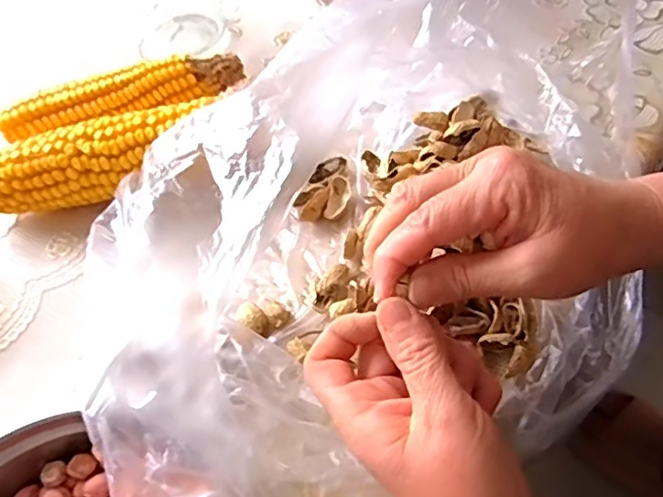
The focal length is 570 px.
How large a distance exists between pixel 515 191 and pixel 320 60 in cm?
12.0

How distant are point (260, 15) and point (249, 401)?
0.353 metres

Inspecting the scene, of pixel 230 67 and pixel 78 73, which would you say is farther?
pixel 78 73

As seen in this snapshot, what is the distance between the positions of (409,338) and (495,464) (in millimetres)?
57

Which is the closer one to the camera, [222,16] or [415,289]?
[415,289]

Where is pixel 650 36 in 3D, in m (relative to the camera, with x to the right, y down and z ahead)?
(0.241, -0.159, 0.411)

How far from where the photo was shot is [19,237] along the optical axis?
39.6 cm

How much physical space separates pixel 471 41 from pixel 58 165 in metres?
0.253

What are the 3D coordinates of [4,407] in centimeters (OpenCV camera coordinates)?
(-16.7, 8.5, 31.9)

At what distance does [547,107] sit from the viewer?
325mm

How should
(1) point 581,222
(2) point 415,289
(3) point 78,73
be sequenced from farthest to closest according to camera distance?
(3) point 78,73, (2) point 415,289, (1) point 581,222

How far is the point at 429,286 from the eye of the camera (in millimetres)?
227

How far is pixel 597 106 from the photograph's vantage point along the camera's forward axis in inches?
14.72

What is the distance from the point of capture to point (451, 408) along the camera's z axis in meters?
0.203

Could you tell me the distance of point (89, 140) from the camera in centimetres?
36.5

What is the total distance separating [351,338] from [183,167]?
0.111 meters

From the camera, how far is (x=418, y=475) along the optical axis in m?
0.199

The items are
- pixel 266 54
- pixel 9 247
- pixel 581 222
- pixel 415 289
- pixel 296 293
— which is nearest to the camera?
pixel 581 222

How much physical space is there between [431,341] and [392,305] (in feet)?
0.071

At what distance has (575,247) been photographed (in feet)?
0.681

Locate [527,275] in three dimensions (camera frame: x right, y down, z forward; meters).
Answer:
(0.077, 0.011, 0.211)

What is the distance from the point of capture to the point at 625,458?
0.650m

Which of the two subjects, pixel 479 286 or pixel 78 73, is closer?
pixel 479 286
